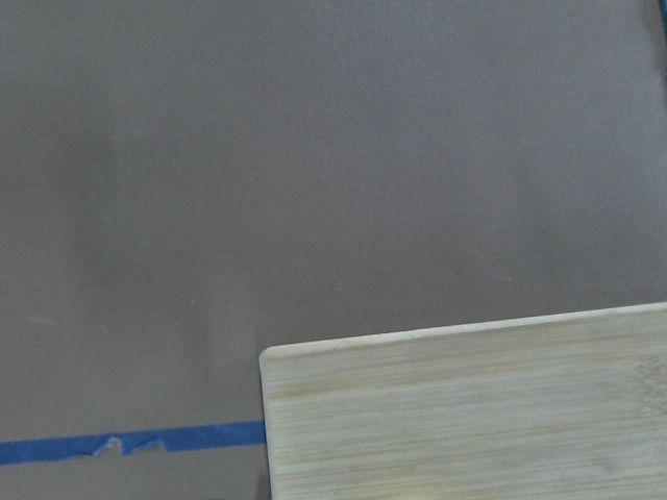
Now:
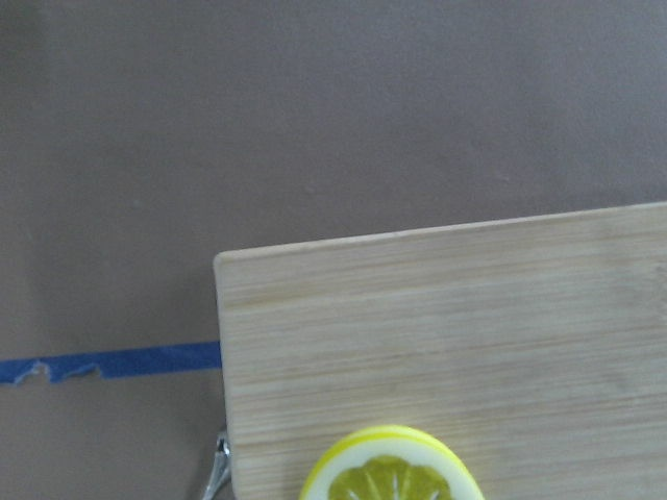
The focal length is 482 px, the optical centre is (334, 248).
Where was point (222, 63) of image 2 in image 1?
[263, 180]
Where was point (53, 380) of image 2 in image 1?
[125, 453]
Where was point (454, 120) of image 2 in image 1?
[463, 228]
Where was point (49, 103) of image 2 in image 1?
[119, 216]
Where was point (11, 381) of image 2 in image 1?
[90, 454]
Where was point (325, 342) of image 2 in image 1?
[353, 429]
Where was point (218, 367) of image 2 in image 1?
[262, 444]
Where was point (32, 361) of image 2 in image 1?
[107, 437]
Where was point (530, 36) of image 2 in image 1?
[529, 154]
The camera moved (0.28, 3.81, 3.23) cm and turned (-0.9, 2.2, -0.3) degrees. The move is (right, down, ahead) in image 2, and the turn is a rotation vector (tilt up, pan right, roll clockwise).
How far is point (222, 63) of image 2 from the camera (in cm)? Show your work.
Match in image 1: (263, 180)
Lens distortion: small
Without the rotation = (263, 180) rotated by (0.9, -2.2, 0.3) degrees = (244, 171)
Shift in y = 171 - 63 = 108 px
Pixels from centre = 171 - 248 = -77 px
Depth = (focal length * move down - pixels from centre * move ahead) / shift = (482 * 3.81 - (-77) * 3.23) / 108 = (1836.42 - (-248.71)) / 108 = 2085.13 / 108 = 19.3 cm
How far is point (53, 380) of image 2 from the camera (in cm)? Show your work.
Match in image 1: (125, 453)
Lens distortion: small
Without the rotation = (125, 453) rotated by (0.9, -2.2, 0.3) degrees = (103, 446)
Shift in y = 446 - 380 = 66 px
Pixels from centre = 446 - 248 = 198 px
Depth = (focal length * move down - pixels from centre * move ahead) / shift = (482 * 3.81 - 198 * 3.23) / 66 = (1836.42 - 639.54) / 66 = 1196.88 / 66 = 18.1 cm
